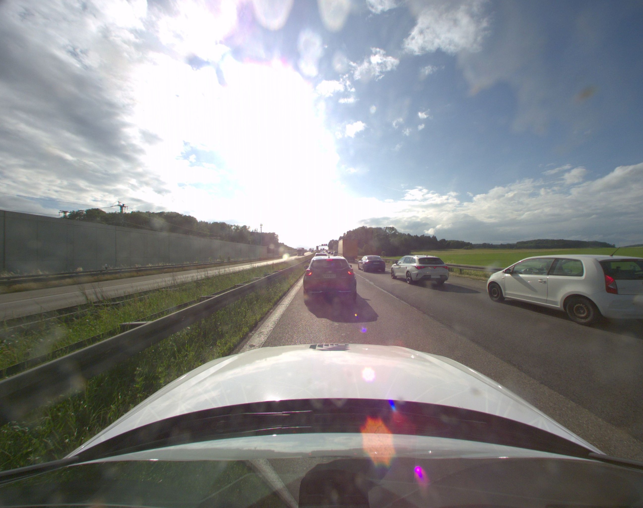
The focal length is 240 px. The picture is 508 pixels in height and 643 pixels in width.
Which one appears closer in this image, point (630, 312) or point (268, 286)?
point (630, 312)

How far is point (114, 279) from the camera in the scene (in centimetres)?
2122

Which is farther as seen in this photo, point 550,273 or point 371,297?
point 371,297

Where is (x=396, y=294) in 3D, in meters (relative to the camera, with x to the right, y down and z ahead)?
(2.61, 1.53, 8.94)

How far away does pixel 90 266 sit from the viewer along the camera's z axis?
25768 mm

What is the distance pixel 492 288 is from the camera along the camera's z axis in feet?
25.0

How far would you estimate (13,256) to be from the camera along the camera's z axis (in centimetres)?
1936

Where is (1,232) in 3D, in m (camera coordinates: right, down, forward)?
(-25.27, -1.56, 18.72)

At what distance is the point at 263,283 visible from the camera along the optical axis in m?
8.56

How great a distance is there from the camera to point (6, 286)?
47.8 feet

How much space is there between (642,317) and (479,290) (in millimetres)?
4626

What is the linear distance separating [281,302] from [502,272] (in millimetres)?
6822

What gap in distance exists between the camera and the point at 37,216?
69.3 feet

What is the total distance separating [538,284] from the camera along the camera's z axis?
6.00m

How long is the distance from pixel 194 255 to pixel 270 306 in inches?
1836

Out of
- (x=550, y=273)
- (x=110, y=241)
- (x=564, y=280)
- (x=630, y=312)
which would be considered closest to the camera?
(x=630, y=312)

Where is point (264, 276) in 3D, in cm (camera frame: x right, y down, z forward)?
(-240, 92, 941)

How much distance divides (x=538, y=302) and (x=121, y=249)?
3888 cm

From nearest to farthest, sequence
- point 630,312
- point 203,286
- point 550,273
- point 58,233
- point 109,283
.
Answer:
point 630,312 < point 550,273 < point 203,286 < point 109,283 < point 58,233

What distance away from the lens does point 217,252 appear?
57.3 meters

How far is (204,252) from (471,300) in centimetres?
5282

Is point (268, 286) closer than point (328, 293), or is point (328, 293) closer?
point (328, 293)

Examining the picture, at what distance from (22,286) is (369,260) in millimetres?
22798
